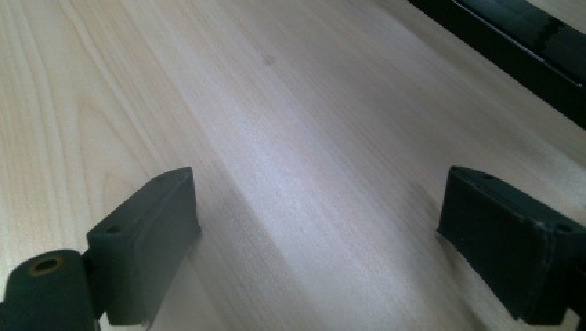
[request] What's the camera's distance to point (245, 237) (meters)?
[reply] Approximately 0.099 meters.
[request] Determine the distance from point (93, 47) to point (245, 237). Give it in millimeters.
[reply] Approximately 123 millimeters.
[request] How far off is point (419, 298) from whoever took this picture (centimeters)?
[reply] Approximately 9.0 centimeters.
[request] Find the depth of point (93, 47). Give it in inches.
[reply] Approximately 5.7 inches.
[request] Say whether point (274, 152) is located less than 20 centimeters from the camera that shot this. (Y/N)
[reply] Y.
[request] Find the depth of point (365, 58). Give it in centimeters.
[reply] Approximately 13.9 centimeters.
